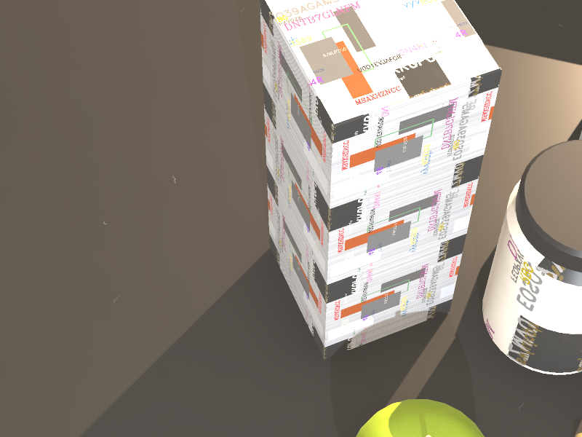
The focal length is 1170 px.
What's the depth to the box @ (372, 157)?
46.5 centimeters
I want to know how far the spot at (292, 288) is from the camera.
61.4 centimeters
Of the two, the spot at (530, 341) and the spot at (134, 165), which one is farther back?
the spot at (134, 165)
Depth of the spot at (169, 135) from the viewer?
67.9 centimeters
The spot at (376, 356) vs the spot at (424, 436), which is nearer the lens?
the spot at (424, 436)
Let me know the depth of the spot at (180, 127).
68.2 centimeters
